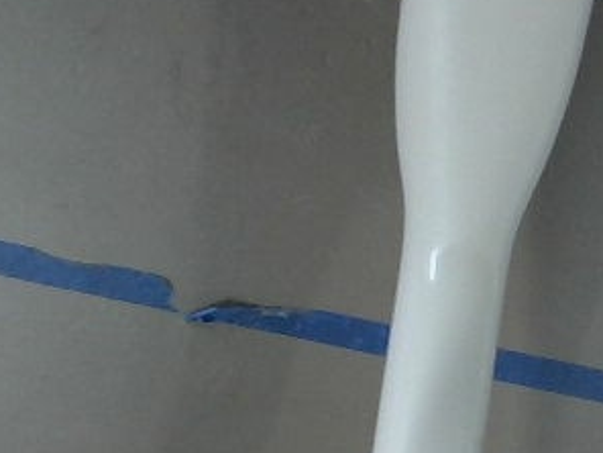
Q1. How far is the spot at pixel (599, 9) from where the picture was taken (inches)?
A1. Its depth is about 9.3 in.

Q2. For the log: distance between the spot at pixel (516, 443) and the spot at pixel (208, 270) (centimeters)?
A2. Just about 10.3 cm.

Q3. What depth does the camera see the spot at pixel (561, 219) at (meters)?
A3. Somewhere near 0.251 m.

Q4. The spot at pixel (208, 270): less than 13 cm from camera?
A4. no

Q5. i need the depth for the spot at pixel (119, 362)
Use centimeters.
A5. 27.3 cm, roughly.

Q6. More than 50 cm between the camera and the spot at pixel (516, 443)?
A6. no

